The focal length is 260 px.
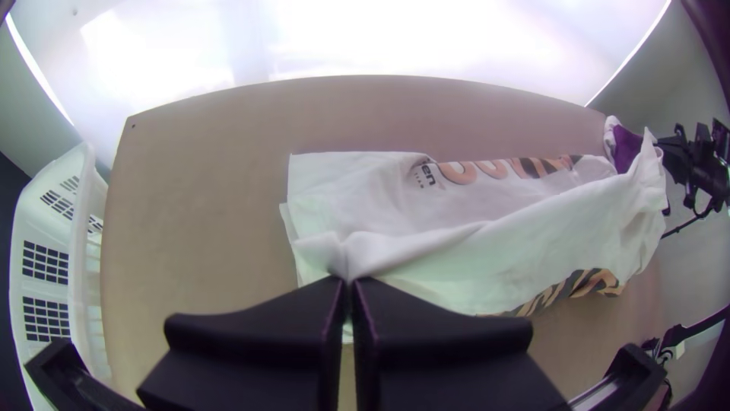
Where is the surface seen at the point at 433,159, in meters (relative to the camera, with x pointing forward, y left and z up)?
(0.311, -0.109, 0.064)

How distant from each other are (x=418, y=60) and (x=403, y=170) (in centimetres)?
48.0

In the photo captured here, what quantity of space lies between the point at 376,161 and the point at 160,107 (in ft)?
1.093

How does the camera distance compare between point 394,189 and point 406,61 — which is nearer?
point 394,189

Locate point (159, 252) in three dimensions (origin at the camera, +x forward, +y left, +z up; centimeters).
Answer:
(23.3, 20.6, -4.6)

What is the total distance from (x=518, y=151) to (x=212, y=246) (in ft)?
1.434

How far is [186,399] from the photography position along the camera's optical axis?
27 millimetres

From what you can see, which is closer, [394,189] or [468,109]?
[394,189]

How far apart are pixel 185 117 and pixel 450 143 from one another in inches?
14.39

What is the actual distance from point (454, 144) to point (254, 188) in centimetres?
25.8

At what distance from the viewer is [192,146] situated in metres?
0.284

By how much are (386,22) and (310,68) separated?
8.38 inches

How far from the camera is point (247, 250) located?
248mm

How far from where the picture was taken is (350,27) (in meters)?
0.479

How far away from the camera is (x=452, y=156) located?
316 millimetres

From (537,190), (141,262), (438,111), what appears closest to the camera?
(141,262)

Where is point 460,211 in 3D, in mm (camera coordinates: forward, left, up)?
(262, -122, -1)

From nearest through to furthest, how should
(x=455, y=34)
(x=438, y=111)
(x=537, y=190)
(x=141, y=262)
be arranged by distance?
(x=141, y=262) → (x=537, y=190) → (x=438, y=111) → (x=455, y=34)

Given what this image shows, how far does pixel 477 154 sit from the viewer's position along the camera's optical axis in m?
0.324

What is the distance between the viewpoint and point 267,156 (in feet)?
0.944

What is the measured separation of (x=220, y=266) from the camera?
0.238m

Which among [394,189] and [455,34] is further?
[455,34]

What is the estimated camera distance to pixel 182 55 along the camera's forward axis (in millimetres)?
419
